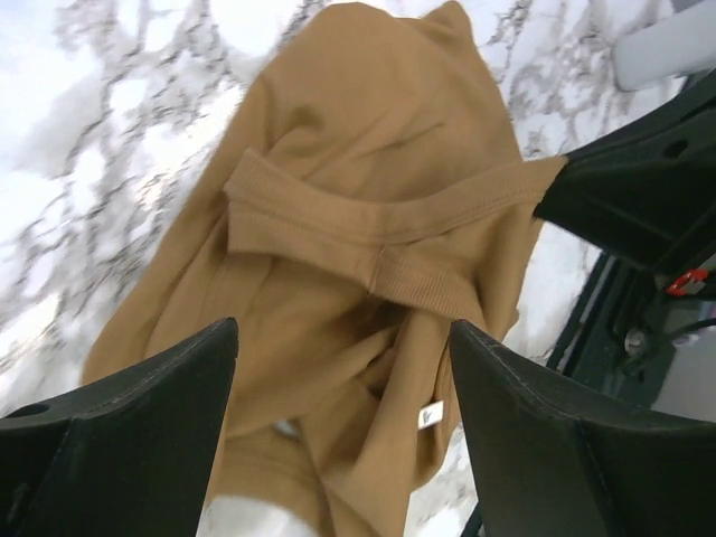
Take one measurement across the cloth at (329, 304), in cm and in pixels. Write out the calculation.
Real span ≈ 33.6 cm
Endpoints: (213, 497), (479, 57)
Span in the image = √((479 - 213)² + (497 - 57)²) = 514 px
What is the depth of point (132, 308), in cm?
19.9
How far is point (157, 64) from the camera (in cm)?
22.3
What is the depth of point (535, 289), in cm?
35.9
